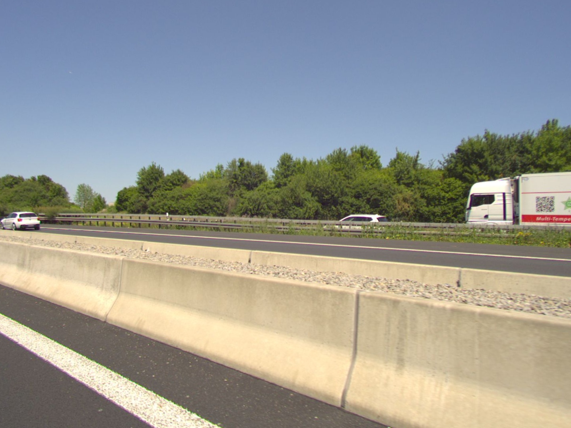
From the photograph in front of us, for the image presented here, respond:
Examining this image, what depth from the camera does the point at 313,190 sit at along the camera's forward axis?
5599 centimetres

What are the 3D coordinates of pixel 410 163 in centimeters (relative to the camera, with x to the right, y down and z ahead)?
(1621, -650, 5286)

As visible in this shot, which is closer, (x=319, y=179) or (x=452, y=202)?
(x=452, y=202)

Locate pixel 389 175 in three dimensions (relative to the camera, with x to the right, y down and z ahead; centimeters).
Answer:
(1418, -516, 5534)

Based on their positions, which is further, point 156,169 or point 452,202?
point 156,169

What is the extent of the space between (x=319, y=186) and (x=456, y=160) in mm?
16784

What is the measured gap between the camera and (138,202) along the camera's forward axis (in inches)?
2883

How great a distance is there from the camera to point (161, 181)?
74.2 metres

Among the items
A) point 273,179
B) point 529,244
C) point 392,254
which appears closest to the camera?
point 392,254

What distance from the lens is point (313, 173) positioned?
2230 inches

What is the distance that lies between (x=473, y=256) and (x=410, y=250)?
2.13 metres

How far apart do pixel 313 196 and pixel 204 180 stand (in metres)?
26.0

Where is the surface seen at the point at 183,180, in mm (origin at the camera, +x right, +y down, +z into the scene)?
(-19085, -6074, 72499)

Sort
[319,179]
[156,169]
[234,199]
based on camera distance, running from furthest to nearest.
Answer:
[156,169] → [234,199] → [319,179]

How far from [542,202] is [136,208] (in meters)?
64.6

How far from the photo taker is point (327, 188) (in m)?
53.9

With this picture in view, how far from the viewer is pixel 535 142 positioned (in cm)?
4560

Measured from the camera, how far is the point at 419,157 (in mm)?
52897

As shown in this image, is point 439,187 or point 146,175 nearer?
point 439,187

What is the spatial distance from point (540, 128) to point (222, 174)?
52.1 m

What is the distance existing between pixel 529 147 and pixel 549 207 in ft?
87.5

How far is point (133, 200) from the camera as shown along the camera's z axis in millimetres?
73752

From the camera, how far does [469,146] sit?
48567 mm
